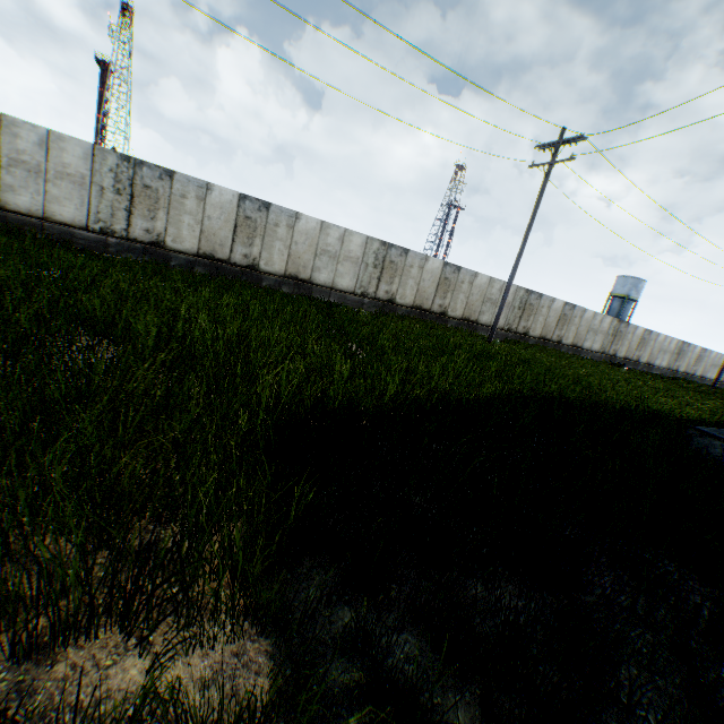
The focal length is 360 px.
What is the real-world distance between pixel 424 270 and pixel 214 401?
58.8 ft

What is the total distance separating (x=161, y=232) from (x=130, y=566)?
611 inches

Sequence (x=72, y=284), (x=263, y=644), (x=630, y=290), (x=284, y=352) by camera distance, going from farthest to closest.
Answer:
(x=630, y=290)
(x=72, y=284)
(x=284, y=352)
(x=263, y=644)

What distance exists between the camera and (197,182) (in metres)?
14.2

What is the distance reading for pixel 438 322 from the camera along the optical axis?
19.6 meters

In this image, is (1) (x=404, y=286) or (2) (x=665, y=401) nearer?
(2) (x=665, y=401)

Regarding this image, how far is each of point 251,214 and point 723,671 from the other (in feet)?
55.6

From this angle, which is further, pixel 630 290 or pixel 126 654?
pixel 630 290

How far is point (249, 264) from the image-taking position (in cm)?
1593

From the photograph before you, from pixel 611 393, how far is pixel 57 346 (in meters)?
11.4

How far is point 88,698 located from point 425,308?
66.3ft

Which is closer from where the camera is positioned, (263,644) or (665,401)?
(263,644)

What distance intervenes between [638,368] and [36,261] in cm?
3993

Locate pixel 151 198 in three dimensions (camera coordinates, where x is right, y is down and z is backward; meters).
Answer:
(-8.01, -6.21, -13.74)

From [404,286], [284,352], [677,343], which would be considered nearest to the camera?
[284,352]

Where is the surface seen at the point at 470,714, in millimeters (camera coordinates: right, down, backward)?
(504, 1646, -1690)

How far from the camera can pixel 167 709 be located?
1.39 metres

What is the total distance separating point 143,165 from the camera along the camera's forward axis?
13.3 meters

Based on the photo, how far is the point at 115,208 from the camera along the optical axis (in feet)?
44.0

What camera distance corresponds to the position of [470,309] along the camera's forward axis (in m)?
22.0

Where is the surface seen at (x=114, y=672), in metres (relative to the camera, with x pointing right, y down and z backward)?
(-1.02, 1.28, -1.49)

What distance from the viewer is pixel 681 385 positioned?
2548cm

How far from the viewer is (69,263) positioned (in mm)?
9367
